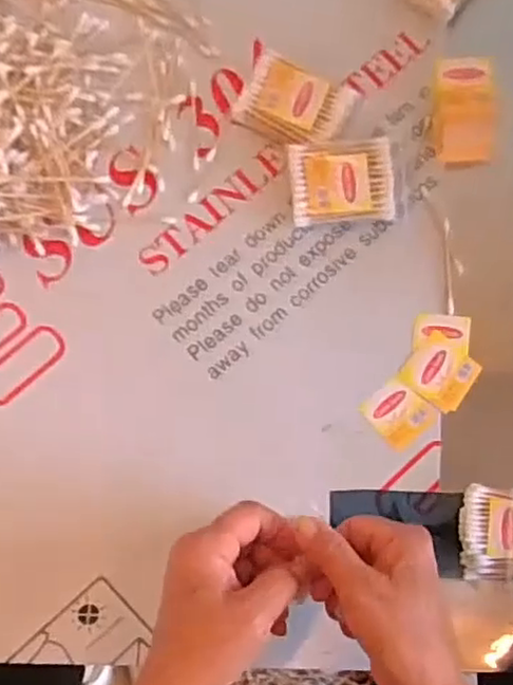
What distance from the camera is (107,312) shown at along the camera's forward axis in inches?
21.53

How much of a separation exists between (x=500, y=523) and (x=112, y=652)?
276 mm

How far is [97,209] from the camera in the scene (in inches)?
22.48

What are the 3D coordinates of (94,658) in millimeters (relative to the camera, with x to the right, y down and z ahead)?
(-110, 212, 456)

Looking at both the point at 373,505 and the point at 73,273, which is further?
the point at 73,273

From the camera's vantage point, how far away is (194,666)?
0.33m

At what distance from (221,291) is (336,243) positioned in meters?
0.09

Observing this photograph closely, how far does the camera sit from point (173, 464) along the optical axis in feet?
1.67

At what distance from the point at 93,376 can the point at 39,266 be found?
0.09 m

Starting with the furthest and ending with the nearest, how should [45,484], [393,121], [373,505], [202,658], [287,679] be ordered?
[287,679] > [393,121] > [45,484] > [373,505] > [202,658]

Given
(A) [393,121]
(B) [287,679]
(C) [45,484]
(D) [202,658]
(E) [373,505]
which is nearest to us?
(D) [202,658]

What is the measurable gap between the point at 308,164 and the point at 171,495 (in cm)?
25.3

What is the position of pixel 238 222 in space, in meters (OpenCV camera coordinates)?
(-0.009, -0.080, 0.560)

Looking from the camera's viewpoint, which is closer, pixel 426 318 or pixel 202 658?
pixel 202 658

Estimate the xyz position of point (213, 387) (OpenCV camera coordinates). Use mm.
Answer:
(-28, 36, 517)

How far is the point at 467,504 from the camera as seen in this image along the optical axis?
44.8 cm

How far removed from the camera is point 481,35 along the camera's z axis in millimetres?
1218

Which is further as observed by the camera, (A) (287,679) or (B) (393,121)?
(A) (287,679)

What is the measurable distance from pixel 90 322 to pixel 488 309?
285 millimetres

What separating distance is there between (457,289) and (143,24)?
1.013ft

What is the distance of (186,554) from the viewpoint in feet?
1.18

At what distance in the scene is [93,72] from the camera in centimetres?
60.7

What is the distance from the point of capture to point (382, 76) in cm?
58.7
